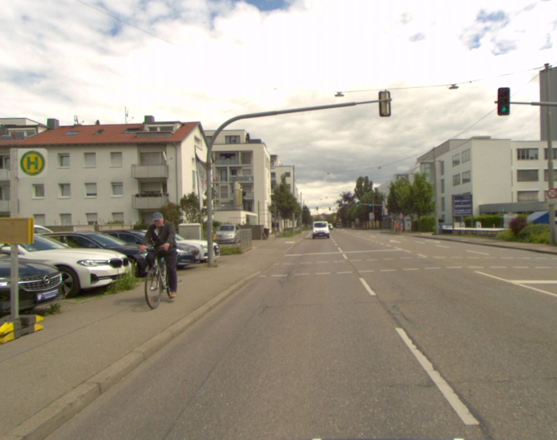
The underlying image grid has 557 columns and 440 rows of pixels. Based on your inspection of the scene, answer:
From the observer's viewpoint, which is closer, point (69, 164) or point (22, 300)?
point (22, 300)

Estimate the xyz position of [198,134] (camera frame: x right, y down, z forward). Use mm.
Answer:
(-7836, -8578, 43764)

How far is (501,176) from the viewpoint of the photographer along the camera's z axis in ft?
220

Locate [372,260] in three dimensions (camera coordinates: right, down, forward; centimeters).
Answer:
(435, 184, 1862)

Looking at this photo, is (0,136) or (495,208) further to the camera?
(495,208)

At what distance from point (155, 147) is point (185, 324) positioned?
111 ft

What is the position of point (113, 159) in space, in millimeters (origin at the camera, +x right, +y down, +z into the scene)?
(-14454, -5334, 39422)

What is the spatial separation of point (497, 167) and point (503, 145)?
374cm

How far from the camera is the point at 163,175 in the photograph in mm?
37738

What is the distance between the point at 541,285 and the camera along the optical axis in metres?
9.92

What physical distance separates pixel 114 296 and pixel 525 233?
26290mm

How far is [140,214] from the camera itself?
3896 cm

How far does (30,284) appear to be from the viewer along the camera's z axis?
682cm

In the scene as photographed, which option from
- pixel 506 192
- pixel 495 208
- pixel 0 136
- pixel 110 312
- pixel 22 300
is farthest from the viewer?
pixel 506 192

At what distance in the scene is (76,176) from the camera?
40726mm

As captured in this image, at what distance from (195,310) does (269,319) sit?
1572 millimetres

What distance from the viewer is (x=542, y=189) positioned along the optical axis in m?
68.4

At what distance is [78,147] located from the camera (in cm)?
4075

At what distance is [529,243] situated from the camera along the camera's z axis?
25392mm

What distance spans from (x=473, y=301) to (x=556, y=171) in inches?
2964

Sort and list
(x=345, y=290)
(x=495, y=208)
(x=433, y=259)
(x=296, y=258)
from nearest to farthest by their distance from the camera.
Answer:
(x=345, y=290) < (x=433, y=259) < (x=296, y=258) < (x=495, y=208)

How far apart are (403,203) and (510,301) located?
206 ft

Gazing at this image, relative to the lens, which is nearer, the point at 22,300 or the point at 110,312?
the point at 22,300
